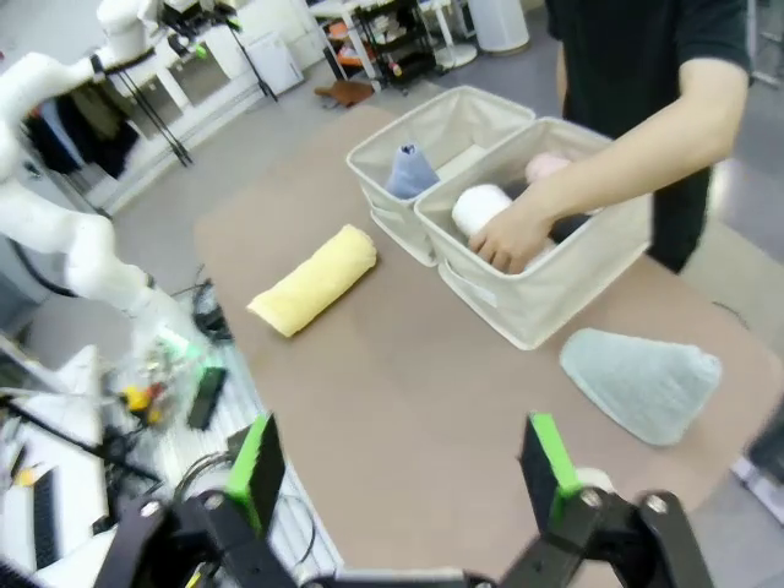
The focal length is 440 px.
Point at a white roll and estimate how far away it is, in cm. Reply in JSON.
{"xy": [480, 202], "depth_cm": 58.3}
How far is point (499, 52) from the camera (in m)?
2.937
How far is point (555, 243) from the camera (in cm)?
58.7
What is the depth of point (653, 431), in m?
0.415
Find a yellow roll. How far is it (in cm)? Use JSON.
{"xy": [298, 299], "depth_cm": 70.1}
